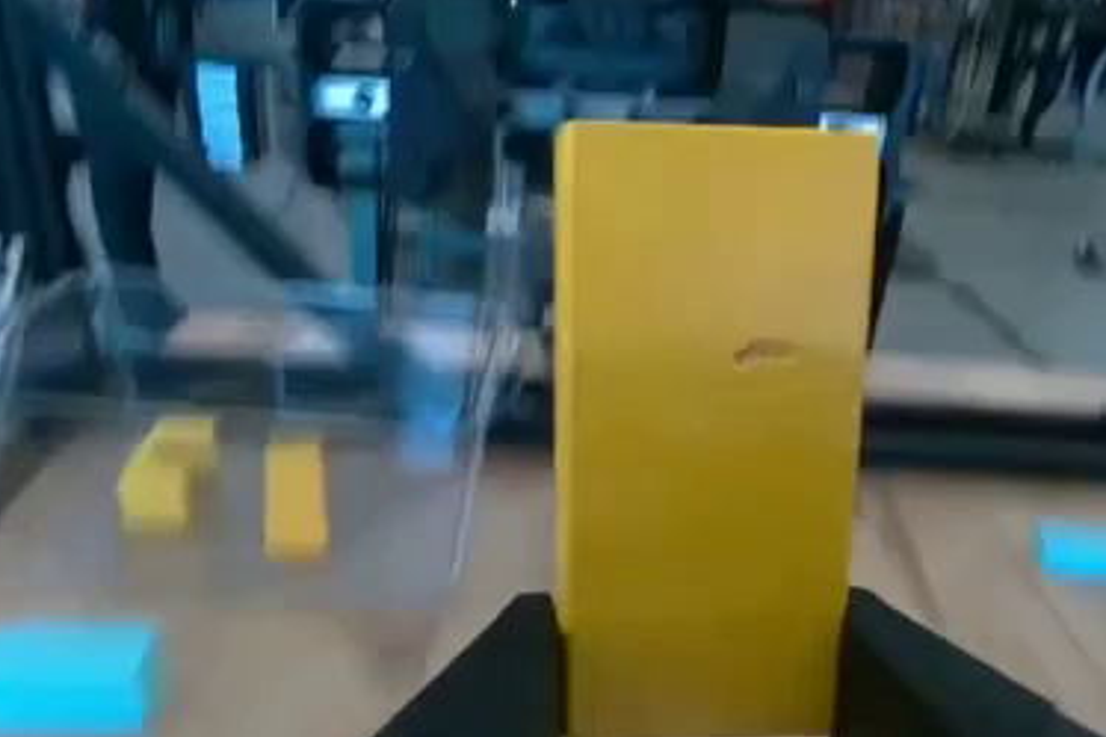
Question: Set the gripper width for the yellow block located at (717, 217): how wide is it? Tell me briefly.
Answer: The breadth of the yellow block located at (717, 217) is about 1.2 inches.

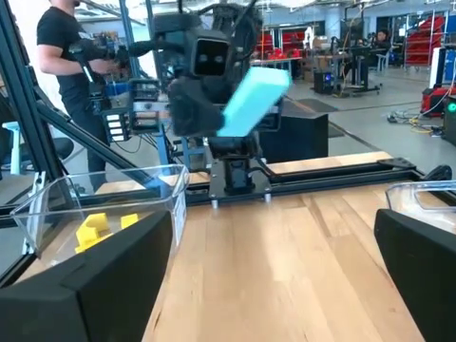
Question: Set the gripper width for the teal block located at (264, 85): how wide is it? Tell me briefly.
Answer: The breadth of the teal block located at (264, 85) is about 1.4 inches.

